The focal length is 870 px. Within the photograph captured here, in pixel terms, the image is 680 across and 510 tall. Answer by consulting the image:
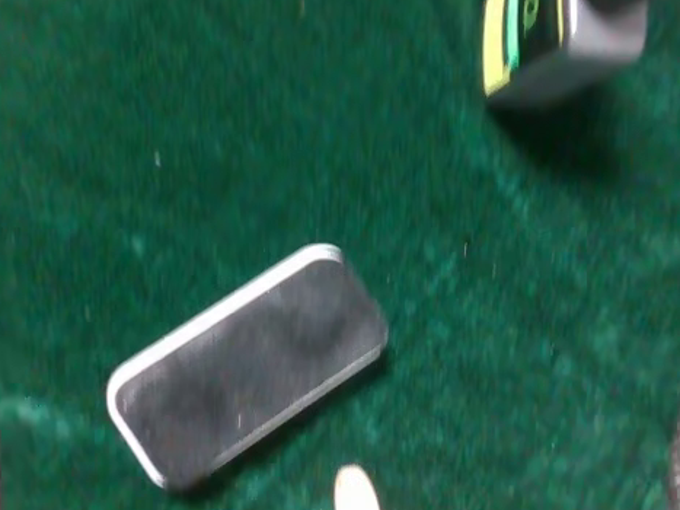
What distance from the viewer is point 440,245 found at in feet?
1.488

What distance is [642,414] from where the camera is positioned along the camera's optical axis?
18.59 inches

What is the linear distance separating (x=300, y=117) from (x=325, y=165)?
0.027 metres

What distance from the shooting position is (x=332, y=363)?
40.8cm

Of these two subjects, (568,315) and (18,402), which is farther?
(568,315)

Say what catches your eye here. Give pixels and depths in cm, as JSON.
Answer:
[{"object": "dark pump bottle", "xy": [565, 8], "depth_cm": 37.4}, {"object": "black-topped white block", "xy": [246, 366], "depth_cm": 39.7}]

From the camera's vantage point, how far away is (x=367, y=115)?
449 mm

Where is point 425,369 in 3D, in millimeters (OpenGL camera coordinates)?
(43, -57, -446)

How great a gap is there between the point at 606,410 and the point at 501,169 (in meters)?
0.136

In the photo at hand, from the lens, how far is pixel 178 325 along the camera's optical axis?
416mm

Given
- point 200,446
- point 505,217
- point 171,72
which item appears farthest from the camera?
point 505,217

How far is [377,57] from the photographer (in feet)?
1.488

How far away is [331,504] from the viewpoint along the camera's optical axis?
0.427 metres

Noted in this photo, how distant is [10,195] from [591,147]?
300 millimetres

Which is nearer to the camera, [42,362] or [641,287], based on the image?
[42,362]

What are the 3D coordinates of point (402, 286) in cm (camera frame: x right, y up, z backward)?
(3.2, -1.6, -44.6)

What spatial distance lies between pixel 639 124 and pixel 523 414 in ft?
0.559

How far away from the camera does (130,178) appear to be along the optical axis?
41.7 centimetres
